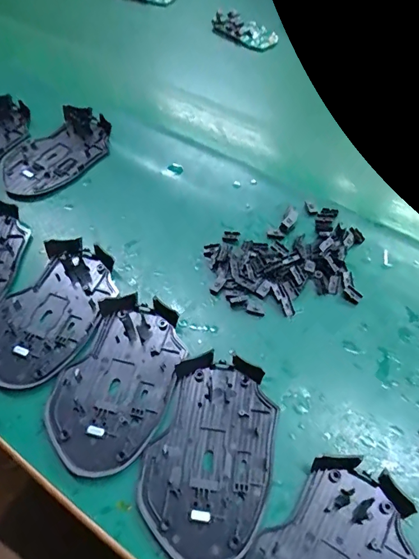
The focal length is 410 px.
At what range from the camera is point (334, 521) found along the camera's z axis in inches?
8.81

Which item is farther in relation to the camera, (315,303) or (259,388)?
(315,303)

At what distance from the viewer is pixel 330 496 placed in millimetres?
231

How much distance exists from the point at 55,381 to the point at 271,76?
47.5 cm

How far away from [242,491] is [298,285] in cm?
14.8

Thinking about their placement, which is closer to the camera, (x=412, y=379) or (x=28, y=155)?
(x=412, y=379)

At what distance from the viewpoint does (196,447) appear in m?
0.247

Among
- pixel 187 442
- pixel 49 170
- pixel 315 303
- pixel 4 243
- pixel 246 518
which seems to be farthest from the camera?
pixel 49 170

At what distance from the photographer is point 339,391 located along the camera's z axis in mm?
267

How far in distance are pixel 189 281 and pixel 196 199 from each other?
8.9cm

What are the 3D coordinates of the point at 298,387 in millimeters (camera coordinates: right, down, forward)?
(59, 72, 269)

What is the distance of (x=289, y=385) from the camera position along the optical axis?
10.60 inches

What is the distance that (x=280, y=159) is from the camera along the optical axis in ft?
1.395

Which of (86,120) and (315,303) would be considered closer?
(315,303)

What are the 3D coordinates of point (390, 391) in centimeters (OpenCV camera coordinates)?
(11.8, 7.3, 26.5)

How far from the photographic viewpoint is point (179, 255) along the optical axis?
0.331 m

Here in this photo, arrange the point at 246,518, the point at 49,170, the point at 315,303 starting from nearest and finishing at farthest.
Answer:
1. the point at 246,518
2. the point at 315,303
3. the point at 49,170

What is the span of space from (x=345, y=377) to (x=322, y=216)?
13.9cm

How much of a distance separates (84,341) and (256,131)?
0.284 meters

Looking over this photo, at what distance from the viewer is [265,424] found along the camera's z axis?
255 mm

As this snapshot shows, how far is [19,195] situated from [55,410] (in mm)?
201

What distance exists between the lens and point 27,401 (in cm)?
26.6

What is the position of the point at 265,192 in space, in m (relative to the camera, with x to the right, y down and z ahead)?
(0.051, -0.079, 0.373)
